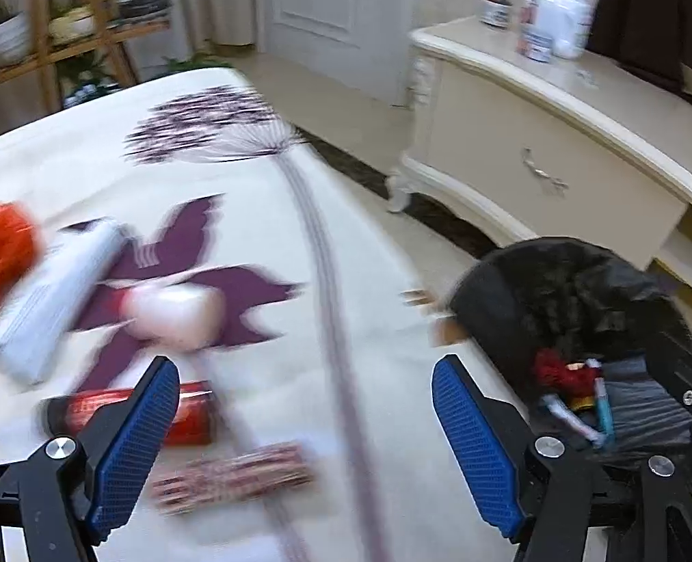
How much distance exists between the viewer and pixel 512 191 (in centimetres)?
87.4

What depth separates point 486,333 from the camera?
31.7cm

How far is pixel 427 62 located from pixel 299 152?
0.71 meters

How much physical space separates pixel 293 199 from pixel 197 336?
100 mm

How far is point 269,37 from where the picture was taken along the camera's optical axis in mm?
1806

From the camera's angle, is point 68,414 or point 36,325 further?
point 36,325

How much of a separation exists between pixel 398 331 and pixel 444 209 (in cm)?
107.6

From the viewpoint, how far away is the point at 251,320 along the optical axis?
176mm

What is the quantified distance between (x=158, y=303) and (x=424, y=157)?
0.94 m

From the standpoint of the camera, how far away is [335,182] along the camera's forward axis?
0.788 ft

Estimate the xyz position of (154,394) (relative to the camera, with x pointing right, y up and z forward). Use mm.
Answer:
(-46, -28, 94)

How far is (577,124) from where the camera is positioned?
25.30 inches

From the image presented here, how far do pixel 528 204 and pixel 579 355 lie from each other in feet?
1.87

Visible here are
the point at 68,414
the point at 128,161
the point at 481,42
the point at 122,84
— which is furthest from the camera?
the point at 122,84

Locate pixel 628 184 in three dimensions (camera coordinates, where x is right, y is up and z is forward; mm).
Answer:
(527, 166, 639)

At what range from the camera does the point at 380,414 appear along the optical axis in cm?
15.3

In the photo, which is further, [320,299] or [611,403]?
[611,403]

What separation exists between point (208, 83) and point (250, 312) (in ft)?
0.81

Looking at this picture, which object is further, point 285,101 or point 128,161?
point 285,101

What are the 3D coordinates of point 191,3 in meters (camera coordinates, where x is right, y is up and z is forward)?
(-0.688, 1.276, 1.545)

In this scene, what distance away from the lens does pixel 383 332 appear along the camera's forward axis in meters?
0.18

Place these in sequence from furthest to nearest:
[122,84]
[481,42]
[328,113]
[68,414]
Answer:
[328,113]
[122,84]
[481,42]
[68,414]

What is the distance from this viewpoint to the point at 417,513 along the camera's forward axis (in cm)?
13.0
